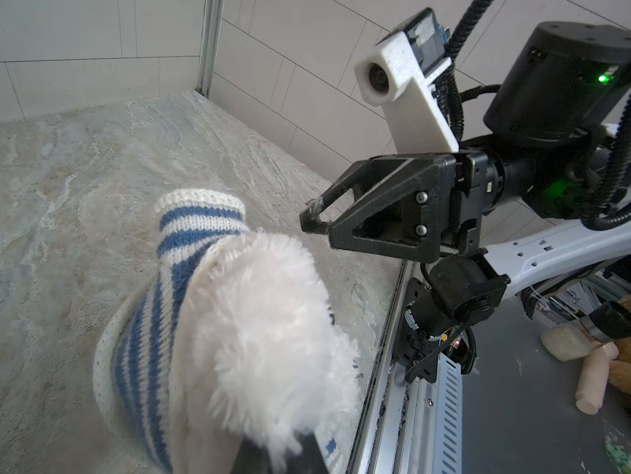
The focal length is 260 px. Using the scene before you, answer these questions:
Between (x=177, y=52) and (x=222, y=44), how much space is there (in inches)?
5.11

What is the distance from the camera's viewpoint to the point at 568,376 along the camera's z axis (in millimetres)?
594

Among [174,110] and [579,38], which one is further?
[174,110]

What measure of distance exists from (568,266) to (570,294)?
59.0cm

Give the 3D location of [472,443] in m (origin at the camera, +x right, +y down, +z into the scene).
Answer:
(0.216, 0.271, 0.390)

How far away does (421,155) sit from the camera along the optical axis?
200mm

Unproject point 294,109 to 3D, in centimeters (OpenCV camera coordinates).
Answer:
(-6.6, -32.4, 74.3)

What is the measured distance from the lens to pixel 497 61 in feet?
1.890

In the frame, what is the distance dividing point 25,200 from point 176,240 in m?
0.400

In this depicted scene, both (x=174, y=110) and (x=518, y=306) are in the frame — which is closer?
(x=174, y=110)

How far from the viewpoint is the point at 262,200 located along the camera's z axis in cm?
54.8

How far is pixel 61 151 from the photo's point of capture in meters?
0.400

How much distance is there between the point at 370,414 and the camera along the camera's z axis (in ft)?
1.153

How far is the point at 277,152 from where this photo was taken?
0.708m

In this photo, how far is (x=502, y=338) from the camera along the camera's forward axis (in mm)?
583

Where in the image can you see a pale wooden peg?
(593, 385)

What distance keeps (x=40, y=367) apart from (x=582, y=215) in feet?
1.663

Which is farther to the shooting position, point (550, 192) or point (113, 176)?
point (113, 176)
